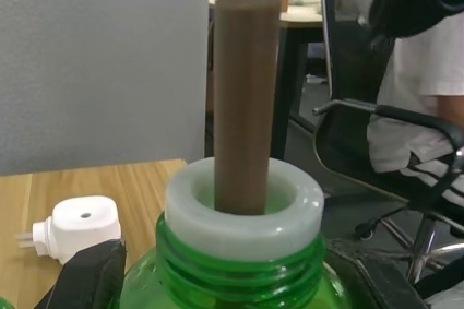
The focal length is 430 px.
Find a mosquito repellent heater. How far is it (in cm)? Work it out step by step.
Pixel: (78, 228)
Edges: (27, 248), (117, 207)
Apparent size = √((117 − 27)² + (248 − 207)²) = 99 px
Real size ≈ 8.4 cm
Distance from the camera = focal length × real size ÷ apparent size = 430 × 8.4 ÷ 99 = 36.5 cm
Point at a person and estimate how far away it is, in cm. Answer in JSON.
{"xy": [444, 79], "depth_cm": 82.3}
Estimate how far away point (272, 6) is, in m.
0.053
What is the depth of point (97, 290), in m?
0.071
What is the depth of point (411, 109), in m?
0.903
